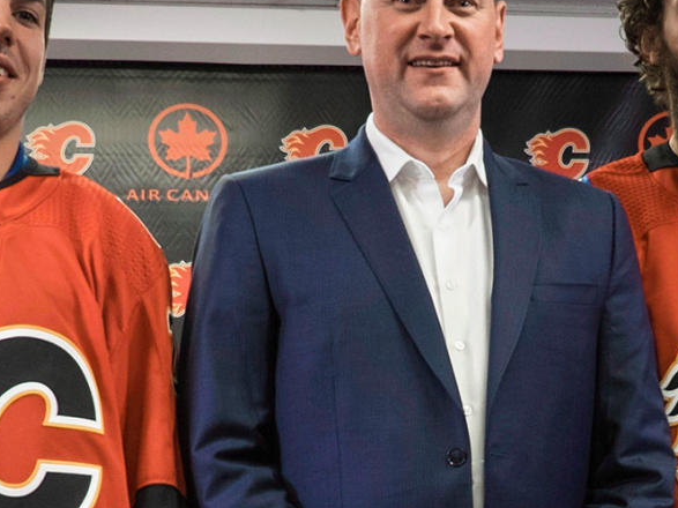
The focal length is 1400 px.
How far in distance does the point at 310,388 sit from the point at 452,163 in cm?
42

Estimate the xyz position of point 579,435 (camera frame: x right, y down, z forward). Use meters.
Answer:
(0.32, 0.24, 1.86)

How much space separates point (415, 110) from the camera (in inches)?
77.3

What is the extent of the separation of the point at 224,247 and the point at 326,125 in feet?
7.33

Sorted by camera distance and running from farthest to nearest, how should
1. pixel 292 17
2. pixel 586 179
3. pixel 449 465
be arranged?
pixel 292 17, pixel 586 179, pixel 449 465

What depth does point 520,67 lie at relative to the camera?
4.17 meters

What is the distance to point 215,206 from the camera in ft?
6.44

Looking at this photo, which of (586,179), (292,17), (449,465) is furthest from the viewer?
(292,17)

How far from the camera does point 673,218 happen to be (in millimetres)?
2196

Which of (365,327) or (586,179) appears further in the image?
(586,179)

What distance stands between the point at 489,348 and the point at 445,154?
1.05 ft

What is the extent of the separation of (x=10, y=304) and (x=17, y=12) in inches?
18.7

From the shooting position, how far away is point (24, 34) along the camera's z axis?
2.08 m

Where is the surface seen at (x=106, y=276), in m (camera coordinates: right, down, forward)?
(-0.34, 0.03, 2.02)

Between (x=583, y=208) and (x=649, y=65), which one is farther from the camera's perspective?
(x=649, y=65)

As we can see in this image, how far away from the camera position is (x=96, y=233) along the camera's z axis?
2.03 metres

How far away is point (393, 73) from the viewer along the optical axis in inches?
77.7

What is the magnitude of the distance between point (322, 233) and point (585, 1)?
8.02 ft

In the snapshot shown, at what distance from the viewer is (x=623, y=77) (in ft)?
13.8

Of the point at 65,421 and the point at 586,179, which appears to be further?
the point at 586,179

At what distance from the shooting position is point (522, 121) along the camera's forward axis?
4159 mm

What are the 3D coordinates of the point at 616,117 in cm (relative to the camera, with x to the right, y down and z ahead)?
(83, -41, 417)

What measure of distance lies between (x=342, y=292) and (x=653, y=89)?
879mm
